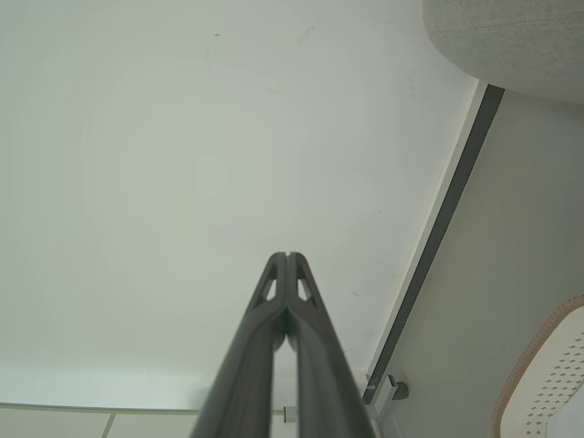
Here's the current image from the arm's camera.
The distance from the camera to the point at [62, 107] comes out to 59 centimeters.
The distance between the lens and the point at [495, 398] is 56 centimeters.
The point at [135, 227] appears at a camera distance of 73 centimeters.
The estimated distance from the point at [391, 315] to the point at [128, 145] is 85 centimeters.
The distance from the camera to the point at [386, 218] comes out to 76 centimeters.
As the crow flies, the point at [495, 398] to the point at [135, 227] is 88 centimeters.
